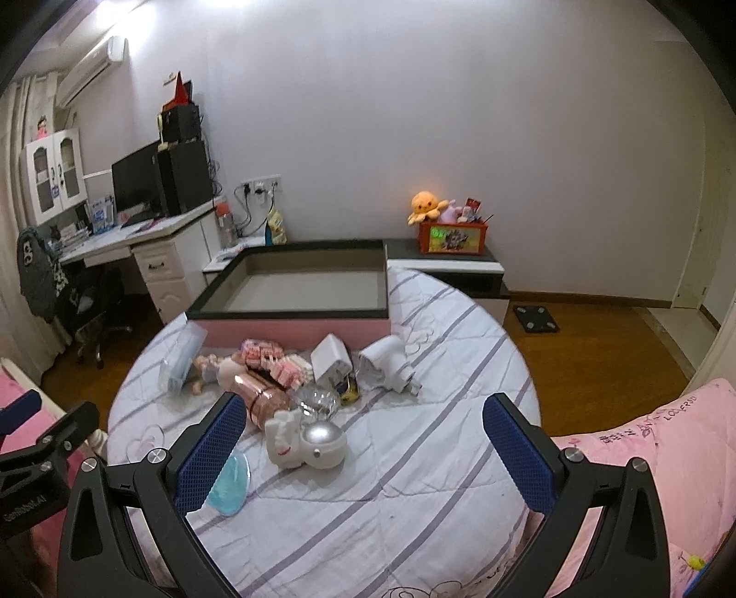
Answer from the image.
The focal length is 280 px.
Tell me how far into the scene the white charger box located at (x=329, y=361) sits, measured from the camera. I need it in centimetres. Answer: 29.4 centimetres
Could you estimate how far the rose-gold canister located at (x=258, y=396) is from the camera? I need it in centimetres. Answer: 25.0 centimetres
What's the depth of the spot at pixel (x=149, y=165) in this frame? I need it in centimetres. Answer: 112.4 centimetres
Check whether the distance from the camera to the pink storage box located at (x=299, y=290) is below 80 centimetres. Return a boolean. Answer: True
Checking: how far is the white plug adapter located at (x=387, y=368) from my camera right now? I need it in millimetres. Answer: 282 millimetres
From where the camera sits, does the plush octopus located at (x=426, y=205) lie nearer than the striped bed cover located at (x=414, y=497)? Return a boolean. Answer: False
